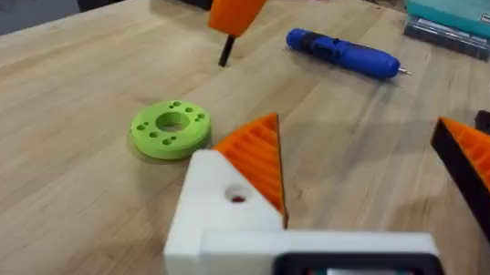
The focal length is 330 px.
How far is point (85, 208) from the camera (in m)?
0.306
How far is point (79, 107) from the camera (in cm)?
41.3
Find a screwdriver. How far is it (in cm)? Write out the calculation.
Pixel: (366, 60)
Edge pixels: (287, 38), (410, 73)
Size in pixels = √((410 - 287)² + (73 - 38)²) = 128 px
True size ≈ 23.4 cm
Distance from the camera = focal length × true size / size in pixels = 330 × 23.4 / 128 = 60.3 cm
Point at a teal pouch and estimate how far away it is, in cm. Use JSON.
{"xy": [454, 1], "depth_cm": 72.9}
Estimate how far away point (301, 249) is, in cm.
10.0
